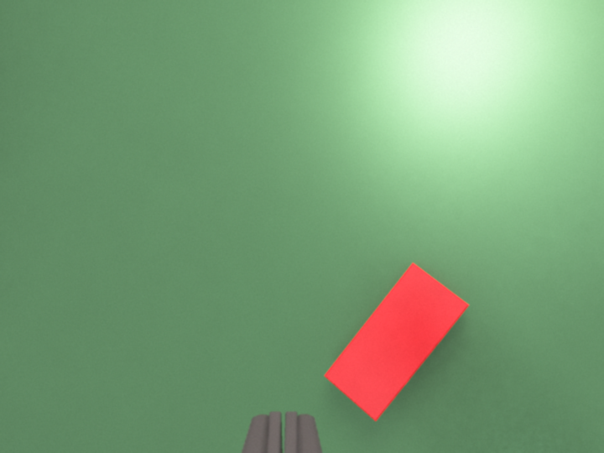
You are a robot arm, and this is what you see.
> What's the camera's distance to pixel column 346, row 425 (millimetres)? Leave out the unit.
378
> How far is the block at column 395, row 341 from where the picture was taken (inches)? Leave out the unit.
13.2
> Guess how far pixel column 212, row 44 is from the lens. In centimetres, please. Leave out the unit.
44.0
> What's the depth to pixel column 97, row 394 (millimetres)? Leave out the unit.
436
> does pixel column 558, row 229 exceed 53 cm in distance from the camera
no
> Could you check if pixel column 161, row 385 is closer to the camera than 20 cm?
no
